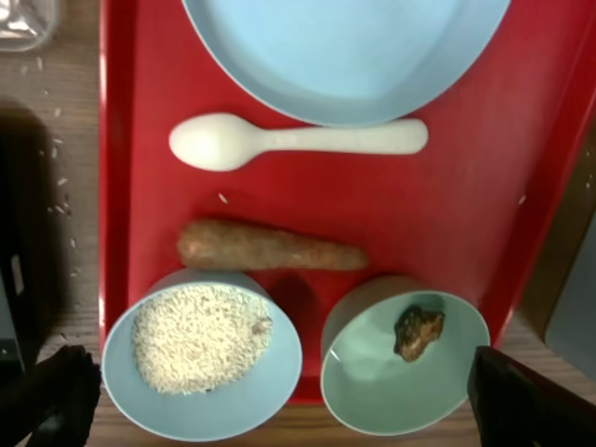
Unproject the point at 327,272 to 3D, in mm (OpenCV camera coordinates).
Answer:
(21, 35, 288)

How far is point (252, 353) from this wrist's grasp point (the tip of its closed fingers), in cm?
20.7

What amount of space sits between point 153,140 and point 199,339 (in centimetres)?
13.4

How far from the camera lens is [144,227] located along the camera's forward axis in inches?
9.98

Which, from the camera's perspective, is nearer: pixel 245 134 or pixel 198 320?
pixel 245 134

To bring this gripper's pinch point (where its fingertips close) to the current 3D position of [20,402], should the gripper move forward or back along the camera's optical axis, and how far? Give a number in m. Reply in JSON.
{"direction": "back", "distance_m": 0.027}

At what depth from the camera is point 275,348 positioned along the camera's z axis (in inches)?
11.18

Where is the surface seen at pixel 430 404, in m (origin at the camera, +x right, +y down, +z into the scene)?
(0.098, 0.134, 0.301)

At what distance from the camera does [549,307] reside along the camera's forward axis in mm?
342

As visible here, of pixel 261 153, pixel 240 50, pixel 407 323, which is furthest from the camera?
pixel 407 323

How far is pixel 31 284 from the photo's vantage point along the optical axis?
9.90 inches

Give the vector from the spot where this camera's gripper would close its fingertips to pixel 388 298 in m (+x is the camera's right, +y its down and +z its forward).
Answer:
(0.059, 0.012, 0.153)

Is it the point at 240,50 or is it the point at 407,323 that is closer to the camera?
the point at 240,50

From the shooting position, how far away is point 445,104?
0.26m

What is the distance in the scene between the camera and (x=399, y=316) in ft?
0.99

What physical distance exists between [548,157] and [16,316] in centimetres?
35.5

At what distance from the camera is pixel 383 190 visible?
0.897 feet

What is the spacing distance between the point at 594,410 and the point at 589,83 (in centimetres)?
26.8

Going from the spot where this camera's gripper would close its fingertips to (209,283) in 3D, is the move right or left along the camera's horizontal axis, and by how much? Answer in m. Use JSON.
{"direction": "left", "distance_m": 0.046}

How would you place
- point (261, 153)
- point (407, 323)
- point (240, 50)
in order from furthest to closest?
point (407, 323), point (261, 153), point (240, 50)

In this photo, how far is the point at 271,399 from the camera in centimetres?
26.9

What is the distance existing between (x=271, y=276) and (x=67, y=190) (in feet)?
0.46

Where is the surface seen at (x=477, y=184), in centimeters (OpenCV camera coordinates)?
(12.5, -2.7, 28.5)

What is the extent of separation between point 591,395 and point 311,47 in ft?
1.36

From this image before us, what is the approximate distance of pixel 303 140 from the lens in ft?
0.81

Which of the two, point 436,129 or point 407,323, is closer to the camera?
point 436,129

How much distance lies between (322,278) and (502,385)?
8.19 inches
